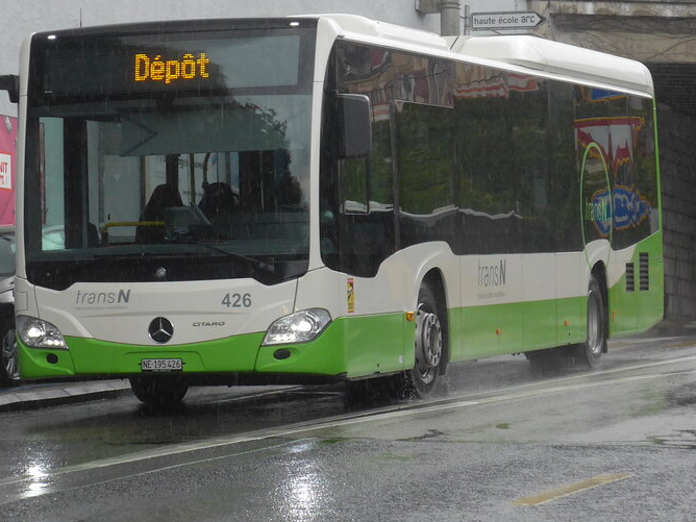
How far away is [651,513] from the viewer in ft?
27.3

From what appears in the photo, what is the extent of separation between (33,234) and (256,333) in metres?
1.83

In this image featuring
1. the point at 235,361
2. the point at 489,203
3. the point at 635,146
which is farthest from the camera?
the point at 635,146

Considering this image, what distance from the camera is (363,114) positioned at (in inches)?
522

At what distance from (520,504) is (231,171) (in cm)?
515

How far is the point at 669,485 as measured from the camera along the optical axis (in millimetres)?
9237

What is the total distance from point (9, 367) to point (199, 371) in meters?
4.82

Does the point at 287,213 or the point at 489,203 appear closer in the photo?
the point at 287,213

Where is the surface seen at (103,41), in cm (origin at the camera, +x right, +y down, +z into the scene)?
(-176, -158, 1361)

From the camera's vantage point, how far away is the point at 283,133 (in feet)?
43.4

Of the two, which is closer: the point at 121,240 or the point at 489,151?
the point at 121,240

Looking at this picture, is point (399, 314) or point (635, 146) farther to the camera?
point (635, 146)

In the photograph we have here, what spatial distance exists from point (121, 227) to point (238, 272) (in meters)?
0.89

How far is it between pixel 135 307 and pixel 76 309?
475mm

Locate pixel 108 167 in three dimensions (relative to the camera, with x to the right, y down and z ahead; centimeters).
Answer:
(-168, -66, 1333)

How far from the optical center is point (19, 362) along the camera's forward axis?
13.6 m

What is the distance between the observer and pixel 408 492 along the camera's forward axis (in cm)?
905

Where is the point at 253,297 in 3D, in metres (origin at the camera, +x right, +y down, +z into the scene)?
(-0.65, 0.25, 13.05)

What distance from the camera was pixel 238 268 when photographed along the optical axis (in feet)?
43.0

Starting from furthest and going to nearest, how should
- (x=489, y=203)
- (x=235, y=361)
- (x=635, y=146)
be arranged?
(x=635, y=146) → (x=489, y=203) → (x=235, y=361)

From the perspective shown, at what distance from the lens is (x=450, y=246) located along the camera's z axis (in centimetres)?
1544

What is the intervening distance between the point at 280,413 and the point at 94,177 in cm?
236

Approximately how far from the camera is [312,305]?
13.1 metres
